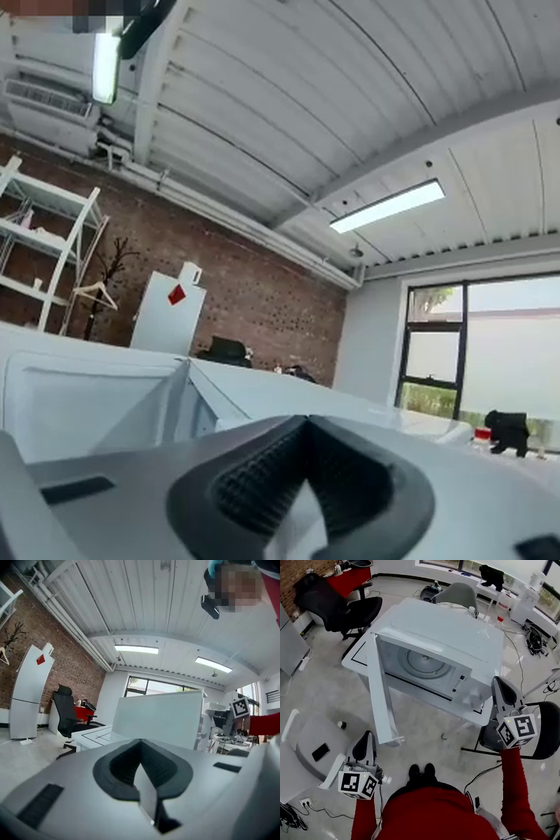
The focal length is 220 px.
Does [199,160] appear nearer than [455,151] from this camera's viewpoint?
No

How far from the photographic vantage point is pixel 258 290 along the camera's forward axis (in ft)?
9.87

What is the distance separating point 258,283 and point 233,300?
1.430 ft

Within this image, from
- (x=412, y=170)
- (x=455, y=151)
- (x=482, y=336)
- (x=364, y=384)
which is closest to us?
(x=455, y=151)

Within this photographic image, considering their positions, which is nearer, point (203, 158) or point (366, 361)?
point (203, 158)

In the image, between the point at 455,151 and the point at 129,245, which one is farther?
the point at 129,245

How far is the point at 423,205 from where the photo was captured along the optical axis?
202.4 centimetres

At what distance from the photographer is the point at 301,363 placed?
10.276 ft

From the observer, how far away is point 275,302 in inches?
121.87

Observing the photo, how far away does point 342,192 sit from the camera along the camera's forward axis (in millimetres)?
2034

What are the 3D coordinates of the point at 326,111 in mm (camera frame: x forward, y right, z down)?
(1503, 329, -1338)

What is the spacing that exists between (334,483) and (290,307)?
3.18 metres

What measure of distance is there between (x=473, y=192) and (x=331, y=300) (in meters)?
2.60

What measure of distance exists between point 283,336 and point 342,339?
1177 mm

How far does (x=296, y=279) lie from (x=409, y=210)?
1848mm

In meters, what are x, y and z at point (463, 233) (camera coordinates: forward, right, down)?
(2.106, 2.172, -0.643)

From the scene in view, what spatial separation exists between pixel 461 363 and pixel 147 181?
14.257ft

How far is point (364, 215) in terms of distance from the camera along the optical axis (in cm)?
197.7

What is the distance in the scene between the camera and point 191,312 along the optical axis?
194.6 centimetres

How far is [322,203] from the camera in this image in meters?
2.27

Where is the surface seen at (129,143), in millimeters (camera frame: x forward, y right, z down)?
(1968, -1599, -1476)

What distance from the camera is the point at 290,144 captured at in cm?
190.0

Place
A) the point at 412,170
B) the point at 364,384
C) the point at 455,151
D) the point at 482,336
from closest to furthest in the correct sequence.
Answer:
the point at 455,151 → the point at 412,170 → the point at 482,336 → the point at 364,384
